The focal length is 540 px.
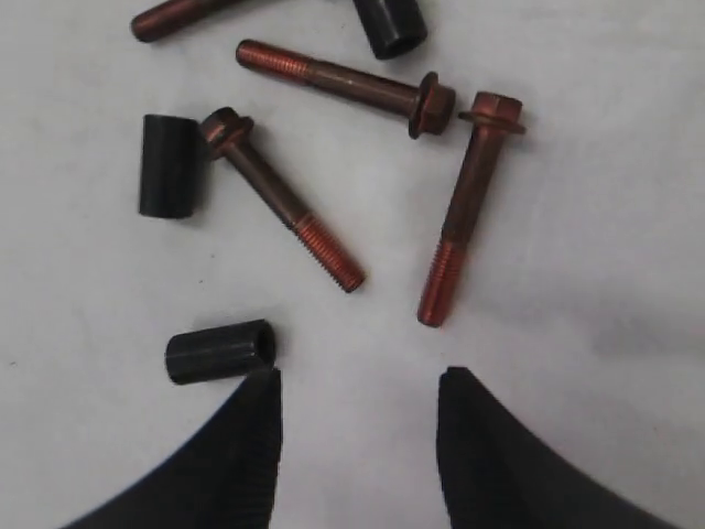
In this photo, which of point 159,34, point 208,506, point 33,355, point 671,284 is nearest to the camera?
point 208,506

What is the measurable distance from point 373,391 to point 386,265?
0.044m

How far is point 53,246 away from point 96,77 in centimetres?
6.5

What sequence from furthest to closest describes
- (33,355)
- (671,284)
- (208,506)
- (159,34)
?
(33,355) → (159,34) → (671,284) → (208,506)

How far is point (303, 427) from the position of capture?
0.628 feet

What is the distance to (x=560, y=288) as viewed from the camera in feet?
0.549

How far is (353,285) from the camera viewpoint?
17.3cm

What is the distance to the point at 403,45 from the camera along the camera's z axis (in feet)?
0.538

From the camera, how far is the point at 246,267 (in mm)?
188

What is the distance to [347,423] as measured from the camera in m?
0.188

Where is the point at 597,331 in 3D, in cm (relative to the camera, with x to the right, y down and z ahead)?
(7.4, 2.8, 16.7)

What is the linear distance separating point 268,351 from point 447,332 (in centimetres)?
6.1

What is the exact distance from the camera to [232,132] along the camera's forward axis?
17.0 centimetres

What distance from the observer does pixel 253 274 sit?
188 mm

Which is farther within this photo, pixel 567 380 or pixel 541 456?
pixel 567 380

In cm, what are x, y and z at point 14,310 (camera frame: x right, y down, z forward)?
(-13.3, 2.7, 21.0)

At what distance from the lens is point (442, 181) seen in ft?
0.561

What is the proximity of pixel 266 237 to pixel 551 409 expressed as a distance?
109mm

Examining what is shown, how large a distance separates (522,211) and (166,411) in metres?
0.147

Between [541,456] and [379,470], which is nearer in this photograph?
[541,456]

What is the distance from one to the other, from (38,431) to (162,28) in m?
0.163

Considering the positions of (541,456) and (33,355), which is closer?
(541,456)

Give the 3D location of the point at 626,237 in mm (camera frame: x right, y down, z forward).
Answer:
(80, -1, 162)
